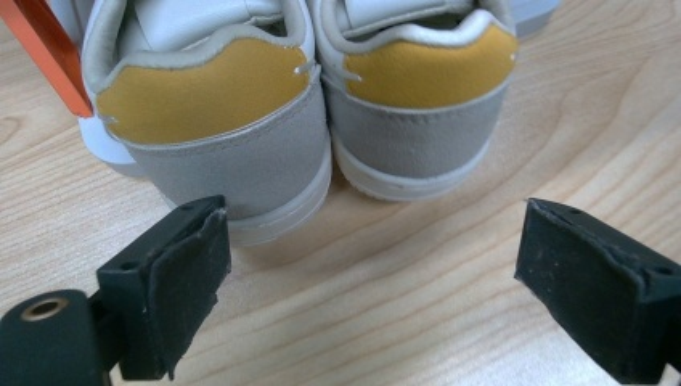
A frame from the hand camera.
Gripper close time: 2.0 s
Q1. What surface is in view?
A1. A light wood-grain surface

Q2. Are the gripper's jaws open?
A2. Yes, the jaws are spread apart.

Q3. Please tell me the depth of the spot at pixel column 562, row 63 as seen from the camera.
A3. 17.6 cm

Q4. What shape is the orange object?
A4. A long, straight bar

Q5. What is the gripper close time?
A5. 2.0 s

